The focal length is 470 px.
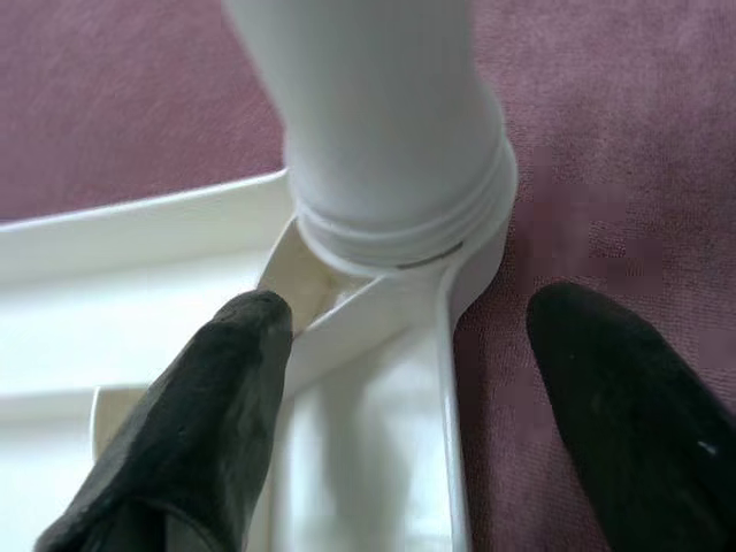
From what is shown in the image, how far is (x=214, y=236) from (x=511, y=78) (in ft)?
0.383

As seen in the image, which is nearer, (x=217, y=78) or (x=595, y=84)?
(x=595, y=84)

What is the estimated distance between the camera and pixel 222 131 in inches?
7.75

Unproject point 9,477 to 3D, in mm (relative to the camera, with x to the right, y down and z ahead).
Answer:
(-122, 69, 156)

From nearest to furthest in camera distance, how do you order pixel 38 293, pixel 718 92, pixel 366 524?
pixel 366 524 → pixel 718 92 → pixel 38 293

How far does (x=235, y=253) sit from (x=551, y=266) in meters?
0.099

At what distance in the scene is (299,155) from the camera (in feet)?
0.293

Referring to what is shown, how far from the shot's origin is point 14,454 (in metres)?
0.159

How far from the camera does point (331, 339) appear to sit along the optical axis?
120 mm

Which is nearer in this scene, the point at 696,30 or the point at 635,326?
the point at 635,326

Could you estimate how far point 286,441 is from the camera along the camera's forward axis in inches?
5.03

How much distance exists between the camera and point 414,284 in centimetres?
10.3

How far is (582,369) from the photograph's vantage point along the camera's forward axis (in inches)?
3.05

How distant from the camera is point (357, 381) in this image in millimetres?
126

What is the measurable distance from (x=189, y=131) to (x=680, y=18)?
0.190 m

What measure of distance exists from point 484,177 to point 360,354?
62mm

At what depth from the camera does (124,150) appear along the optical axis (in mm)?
207

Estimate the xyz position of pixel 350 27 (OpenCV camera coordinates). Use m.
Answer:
(-0.003, -0.034, 0.065)

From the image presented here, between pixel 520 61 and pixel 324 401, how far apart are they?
0.135 metres

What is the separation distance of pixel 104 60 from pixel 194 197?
139 mm

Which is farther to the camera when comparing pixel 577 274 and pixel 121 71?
pixel 121 71

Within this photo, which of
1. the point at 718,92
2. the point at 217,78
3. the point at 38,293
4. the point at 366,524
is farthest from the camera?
the point at 217,78

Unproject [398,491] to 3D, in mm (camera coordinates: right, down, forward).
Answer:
(6, 54, 115)
